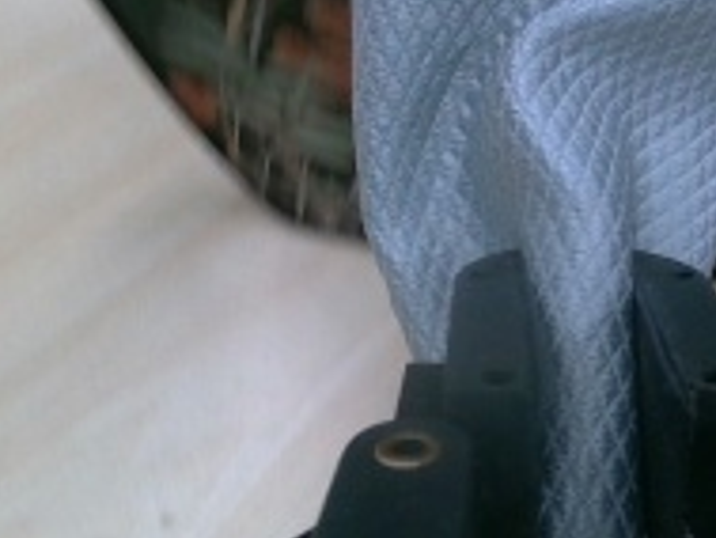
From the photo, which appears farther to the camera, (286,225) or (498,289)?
(286,225)

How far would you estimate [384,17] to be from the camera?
99 millimetres

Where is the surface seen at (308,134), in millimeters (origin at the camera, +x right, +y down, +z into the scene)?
(-11, -34, 210)

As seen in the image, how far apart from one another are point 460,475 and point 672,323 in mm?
30

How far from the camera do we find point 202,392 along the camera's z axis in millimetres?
242

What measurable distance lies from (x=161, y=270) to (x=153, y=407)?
40 mm

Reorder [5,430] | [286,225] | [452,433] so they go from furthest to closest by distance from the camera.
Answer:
[286,225] > [5,430] > [452,433]

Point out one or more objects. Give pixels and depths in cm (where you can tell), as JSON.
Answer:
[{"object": "mesh cloth", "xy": [585, 100]}, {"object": "pouch", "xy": [259, 43], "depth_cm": 18.6}]

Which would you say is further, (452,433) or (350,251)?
(350,251)

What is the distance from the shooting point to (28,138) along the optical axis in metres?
0.270

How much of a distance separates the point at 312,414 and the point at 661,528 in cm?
16.7

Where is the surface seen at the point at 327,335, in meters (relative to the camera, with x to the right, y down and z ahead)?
(-0.008, 0.020, 0.249)

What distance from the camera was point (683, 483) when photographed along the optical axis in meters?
0.071

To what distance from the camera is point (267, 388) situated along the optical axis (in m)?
0.243

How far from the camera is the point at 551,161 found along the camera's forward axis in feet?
0.297

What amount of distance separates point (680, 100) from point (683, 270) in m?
0.022

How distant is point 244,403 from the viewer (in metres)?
0.241

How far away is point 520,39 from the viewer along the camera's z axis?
93 millimetres
